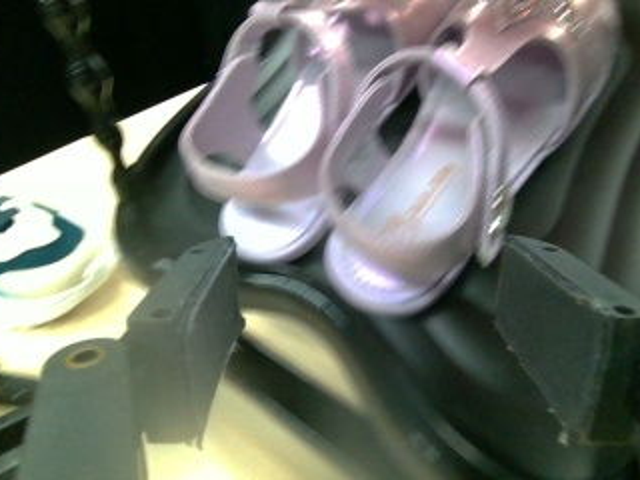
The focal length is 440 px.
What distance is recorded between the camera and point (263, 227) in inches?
7.57

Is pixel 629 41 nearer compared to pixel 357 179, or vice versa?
pixel 357 179

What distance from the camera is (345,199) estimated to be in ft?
0.575

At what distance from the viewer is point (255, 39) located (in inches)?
6.86

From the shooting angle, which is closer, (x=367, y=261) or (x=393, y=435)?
(x=393, y=435)

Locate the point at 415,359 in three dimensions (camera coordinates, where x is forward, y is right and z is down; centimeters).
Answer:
(15.9, 3.5, 4.4)

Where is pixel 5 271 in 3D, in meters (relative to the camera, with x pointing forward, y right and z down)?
(0.285, -0.204, 0.020)

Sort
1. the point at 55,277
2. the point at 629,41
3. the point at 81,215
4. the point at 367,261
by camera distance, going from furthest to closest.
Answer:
1. the point at 81,215
2. the point at 55,277
3. the point at 629,41
4. the point at 367,261

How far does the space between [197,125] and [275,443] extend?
174mm

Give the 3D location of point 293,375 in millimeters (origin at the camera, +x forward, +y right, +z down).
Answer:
(257, -16, 80)

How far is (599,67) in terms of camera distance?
7.29 inches

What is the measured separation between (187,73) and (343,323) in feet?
3.251

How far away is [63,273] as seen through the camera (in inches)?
11.39

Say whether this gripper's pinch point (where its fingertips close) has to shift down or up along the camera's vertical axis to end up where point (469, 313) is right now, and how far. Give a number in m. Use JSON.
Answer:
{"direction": "down", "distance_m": 0.022}

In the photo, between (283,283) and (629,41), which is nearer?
(283,283)

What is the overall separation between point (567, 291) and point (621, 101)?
0.165m

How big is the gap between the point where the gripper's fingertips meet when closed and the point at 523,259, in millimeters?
39

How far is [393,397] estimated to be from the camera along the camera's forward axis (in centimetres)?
15.0

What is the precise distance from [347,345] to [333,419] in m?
0.094

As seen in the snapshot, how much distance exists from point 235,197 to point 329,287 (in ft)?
0.166

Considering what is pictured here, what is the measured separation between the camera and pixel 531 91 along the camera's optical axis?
182 millimetres

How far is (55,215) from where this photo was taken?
32.1 cm

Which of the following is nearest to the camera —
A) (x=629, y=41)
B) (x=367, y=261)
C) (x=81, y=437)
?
(x=81, y=437)

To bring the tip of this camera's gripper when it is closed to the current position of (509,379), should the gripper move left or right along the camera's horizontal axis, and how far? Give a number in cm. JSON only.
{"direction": "right", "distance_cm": 5.6}

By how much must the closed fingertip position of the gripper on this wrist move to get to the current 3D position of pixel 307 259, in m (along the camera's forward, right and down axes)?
(0.073, -0.017, 0.002)

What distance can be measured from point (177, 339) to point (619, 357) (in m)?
0.070

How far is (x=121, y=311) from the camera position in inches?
12.37
